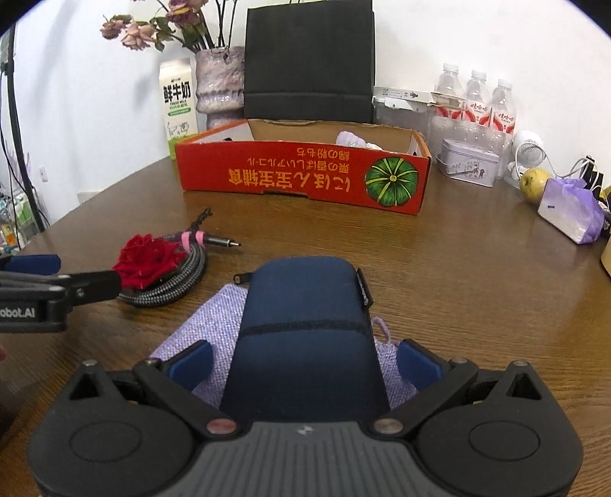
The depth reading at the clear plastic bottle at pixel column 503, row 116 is 40 centimeters.
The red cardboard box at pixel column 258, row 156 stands 7 centimeters high.
